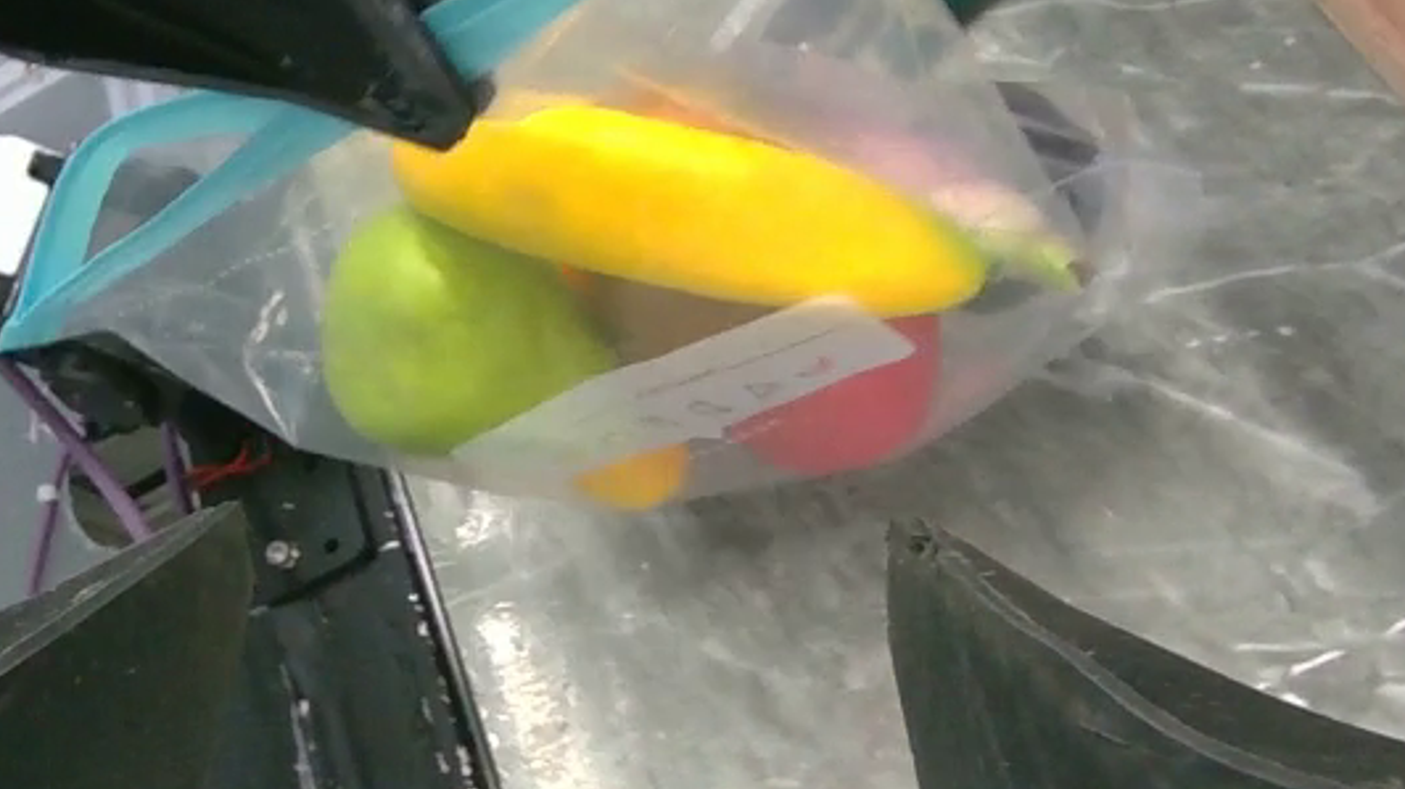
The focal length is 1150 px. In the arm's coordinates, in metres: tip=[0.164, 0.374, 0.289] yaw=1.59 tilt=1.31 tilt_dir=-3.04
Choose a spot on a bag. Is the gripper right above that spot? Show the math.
Bag: at (767, 230)
Spot straight below the gripper: (844, 773)
Gap right in the image ≈ 0.020 m (as if seen from straight overhead; perspective puts the point's pixel left of the landing spot)
Gap up in the image ≈ 0.083 m
Image right, in the arm's axes = (cos(yaw), sin(yaw)) = (cos(1.59), sin(1.59)) = (-0.019, 1.000)
Image up, in the arm's axes = (-sin(yaw), cos(yaw)) = (-1.000, -0.019)
Move = gap right * image right + gap up * image up = 0.020 * (-0.019, 1.000) + 0.083 * (-1.000, -0.019) = (-0.083, 0.018) m
New position = tip + move = (0.164, 0.374) + (-0.083, 0.018) = (0.081, 0.392) m
Length of the move = sqrt((-0.083)^2 + 0.018^2) = 0.085 m
Lined up (within 0.02 m)? 0.085 >= 0.02, so no
